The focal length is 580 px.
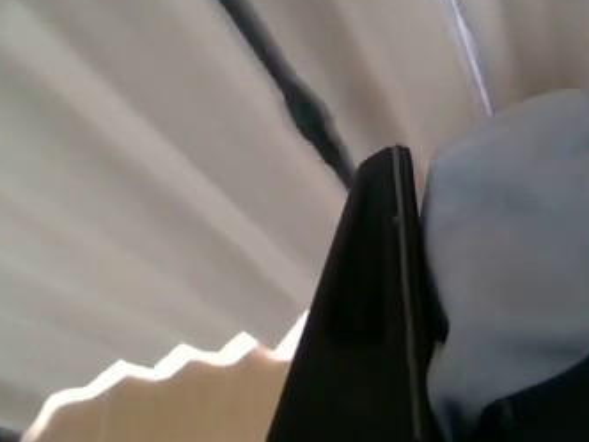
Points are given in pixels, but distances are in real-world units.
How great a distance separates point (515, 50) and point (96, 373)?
1.26 metres

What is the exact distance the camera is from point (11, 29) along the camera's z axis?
657 millimetres

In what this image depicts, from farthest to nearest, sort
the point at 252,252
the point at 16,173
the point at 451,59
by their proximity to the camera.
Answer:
the point at 252,252 > the point at 16,173 > the point at 451,59

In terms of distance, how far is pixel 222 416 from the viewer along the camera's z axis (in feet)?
4.72

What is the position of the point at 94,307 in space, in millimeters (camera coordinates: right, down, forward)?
(-385, 168, 1221)

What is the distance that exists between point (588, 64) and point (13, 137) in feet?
2.55

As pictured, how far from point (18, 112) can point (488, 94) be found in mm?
607

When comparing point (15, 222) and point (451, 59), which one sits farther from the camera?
point (15, 222)

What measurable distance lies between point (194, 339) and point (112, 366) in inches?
9.89

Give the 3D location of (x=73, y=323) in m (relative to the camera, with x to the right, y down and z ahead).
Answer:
(-0.442, 0.207, 1.273)

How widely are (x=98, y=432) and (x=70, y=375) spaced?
196 mm

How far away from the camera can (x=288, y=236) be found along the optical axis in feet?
3.38

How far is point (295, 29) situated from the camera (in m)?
0.70

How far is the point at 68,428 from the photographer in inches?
65.13

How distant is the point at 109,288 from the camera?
1156 millimetres

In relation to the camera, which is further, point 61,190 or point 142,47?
point 61,190

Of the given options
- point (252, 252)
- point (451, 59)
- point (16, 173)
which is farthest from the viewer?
point (252, 252)

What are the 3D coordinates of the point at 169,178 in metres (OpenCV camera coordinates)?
(-0.179, -0.064, 0.889)

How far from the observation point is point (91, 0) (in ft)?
2.12

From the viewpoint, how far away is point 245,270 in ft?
3.78

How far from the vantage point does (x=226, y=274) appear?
116.0cm

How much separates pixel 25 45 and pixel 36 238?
41.3cm
